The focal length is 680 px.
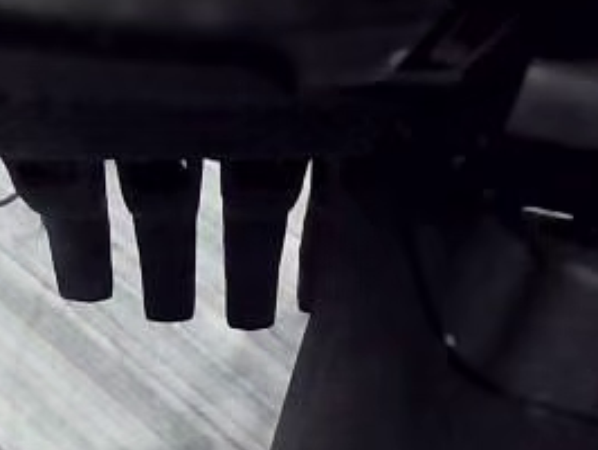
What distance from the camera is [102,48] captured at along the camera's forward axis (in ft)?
0.18

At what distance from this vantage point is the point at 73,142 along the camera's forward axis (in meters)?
0.07

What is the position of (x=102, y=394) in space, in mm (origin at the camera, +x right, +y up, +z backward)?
(-192, -163, -629)

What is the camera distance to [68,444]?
60.4 centimetres

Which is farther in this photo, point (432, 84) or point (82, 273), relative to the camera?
point (82, 273)

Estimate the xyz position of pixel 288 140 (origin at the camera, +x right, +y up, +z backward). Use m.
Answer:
(-0.001, 0.008, -0.069)

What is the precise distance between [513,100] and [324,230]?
0.02 metres

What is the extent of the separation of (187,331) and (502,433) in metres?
0.63

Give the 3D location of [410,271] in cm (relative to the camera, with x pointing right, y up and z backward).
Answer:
(1.0, -0.4, -6.3)

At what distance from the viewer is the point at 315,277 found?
3.07 inches

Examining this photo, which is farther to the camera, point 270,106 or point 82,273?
point 82,273

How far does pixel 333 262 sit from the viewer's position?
0.07 meters

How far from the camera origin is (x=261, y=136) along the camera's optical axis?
0.226 ft

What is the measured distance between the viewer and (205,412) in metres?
0.63

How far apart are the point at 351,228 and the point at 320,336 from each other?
13 mm

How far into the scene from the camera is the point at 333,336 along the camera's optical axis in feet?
0.23

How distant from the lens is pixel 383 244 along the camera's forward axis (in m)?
0.07

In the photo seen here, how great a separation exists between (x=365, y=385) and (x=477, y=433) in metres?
0.01

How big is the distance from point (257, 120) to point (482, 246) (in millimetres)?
23

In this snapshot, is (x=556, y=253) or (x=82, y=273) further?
(x=82, y=273)
